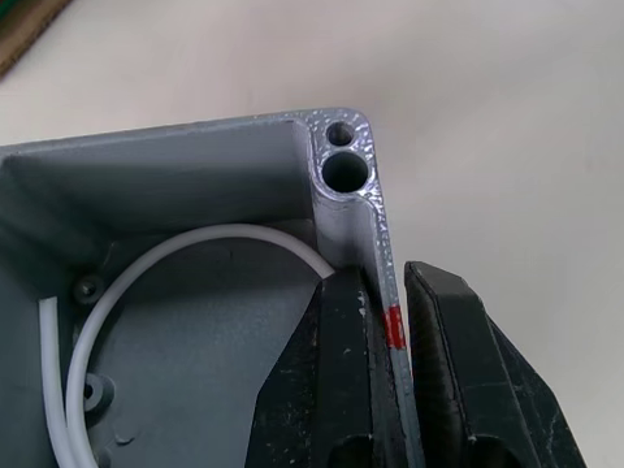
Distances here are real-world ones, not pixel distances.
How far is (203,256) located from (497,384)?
0.07 m

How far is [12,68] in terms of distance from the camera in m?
0.15

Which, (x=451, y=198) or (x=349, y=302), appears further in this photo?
(x=451, y=198)

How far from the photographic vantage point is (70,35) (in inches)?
6.06

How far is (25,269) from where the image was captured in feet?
0.33

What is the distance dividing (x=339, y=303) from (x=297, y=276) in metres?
0.03

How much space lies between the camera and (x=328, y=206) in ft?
0.28

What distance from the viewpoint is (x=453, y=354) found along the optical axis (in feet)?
0.22

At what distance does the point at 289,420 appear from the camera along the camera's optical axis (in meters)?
0.06

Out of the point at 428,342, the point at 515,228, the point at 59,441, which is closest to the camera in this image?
the point at 428,342

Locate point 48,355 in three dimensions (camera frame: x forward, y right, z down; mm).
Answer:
(102, -52, 24)

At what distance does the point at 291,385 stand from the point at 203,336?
0.05 metres

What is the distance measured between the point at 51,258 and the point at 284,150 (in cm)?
5.3

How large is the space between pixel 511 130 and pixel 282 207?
6.7 cm

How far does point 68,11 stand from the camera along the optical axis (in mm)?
157

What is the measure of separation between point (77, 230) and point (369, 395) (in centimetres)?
7.3

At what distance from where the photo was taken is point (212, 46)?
0.15m

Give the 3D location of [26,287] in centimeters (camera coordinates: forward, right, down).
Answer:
(10.1, -5.6, 1.1)

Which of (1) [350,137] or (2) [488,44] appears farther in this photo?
(2) [488,44]

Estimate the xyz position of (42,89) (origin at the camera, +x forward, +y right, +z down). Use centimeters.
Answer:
(14.7, -7.7, -4.1)

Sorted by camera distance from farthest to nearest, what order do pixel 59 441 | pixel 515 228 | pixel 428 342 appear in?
pixel 515 228 > pixel 59 441 > pixel 428 342

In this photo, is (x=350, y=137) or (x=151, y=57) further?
(x=151, y=57)

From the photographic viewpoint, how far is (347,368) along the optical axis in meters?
0.07
